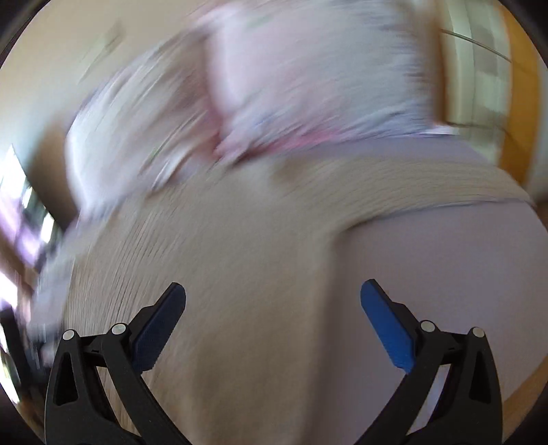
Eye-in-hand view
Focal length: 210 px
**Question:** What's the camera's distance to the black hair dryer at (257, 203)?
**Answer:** I can't find the black hair dryer in this picture.

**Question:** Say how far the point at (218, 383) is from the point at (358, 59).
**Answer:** Around 18 inches

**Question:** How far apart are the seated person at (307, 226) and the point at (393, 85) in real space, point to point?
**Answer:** I don't see a seated person.

